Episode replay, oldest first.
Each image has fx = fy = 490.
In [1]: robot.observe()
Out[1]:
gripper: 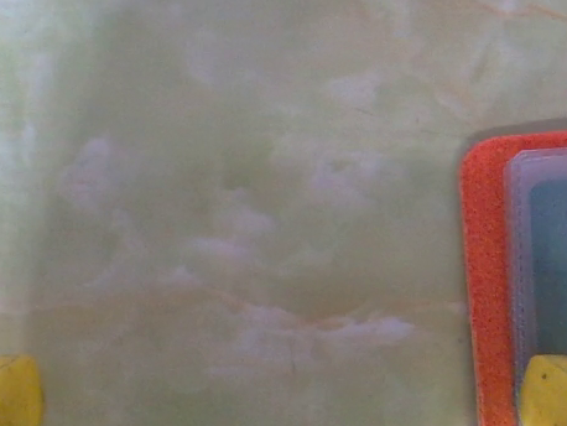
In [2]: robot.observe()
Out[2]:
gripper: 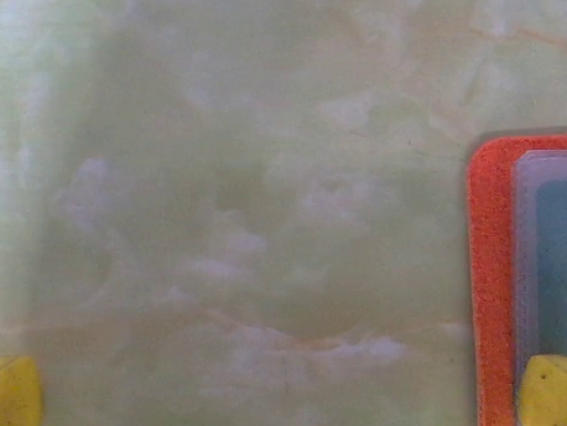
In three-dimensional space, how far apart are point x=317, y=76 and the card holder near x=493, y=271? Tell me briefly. 2.1 inches
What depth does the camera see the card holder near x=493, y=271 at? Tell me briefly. About 3.9 inches from the camera.
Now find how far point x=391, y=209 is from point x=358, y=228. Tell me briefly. Somewhere around 0.3 inches.
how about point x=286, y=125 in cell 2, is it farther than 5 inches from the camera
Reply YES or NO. NO.
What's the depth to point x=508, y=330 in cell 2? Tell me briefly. Its depth is about 3.9 inches.
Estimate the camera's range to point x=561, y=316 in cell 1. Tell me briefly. Around 3.9 inches.
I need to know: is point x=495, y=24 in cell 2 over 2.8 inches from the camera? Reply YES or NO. YES.
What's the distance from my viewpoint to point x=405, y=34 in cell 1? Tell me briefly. 3.9 inches, roughly.
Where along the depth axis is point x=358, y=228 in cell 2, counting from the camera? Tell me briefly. Roughly 3.9 inches from the viewpoint.
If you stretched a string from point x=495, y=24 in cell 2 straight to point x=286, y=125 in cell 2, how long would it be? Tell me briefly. It's about 1.9 inches.
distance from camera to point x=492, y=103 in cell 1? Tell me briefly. 3.9 inches, roughly.
